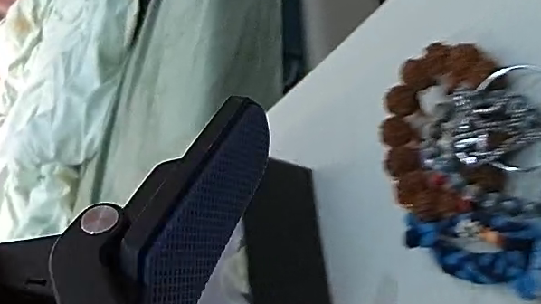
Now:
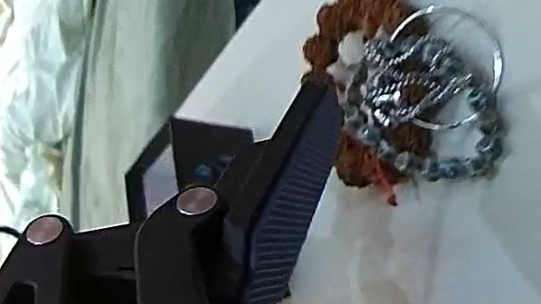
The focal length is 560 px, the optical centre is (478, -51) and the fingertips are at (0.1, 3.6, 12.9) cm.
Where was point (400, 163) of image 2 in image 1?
[468, 193]
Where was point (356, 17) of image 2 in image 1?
[440, 72]
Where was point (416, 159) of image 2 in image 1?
[484, 192]
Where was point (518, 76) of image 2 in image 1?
out of view
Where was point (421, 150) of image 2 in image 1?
[494, 188]
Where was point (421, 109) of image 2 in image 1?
[500, 153]
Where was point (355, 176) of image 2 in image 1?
[431, 212]
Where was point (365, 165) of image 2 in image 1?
[442, 202]
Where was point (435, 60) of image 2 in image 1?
[519, 113]
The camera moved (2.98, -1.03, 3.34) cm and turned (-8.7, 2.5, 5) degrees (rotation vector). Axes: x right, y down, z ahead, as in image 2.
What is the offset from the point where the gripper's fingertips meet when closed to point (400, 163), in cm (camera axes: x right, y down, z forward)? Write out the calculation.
Same point in image 1: (468, 193)
Lens distortion: too large to triangulate
Estimated depth ≈ 21.4 cm
Right of the camera ≈ -3.2 cm
Down from the camera ≈ 8.7 cm
Offset = (right, down, depth) - fingertips = (-3.2, 8.7, 21.4) - (0.1, 3.6, 12.9) = (-3.3, 5.1, 8.5) cm
Would the fingertips close on that exact spot? no
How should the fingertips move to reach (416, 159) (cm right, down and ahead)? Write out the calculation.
Same point in image 1: (484, 192)
Lens distortion: too large to triangulate
Estimated depth ≈ 21.7 cm
Right of the camera ≈ -2.6 cm
Down from the camera ≈ 8.6 cm
Offset = (right, down, depth) - fingertips = (-2.6, 8.6, 21.7) - (0.1, 3.6, 12.9) = (-2.7, 5.0, 8.8) cm
Would the fingertips close on that exact spot? no
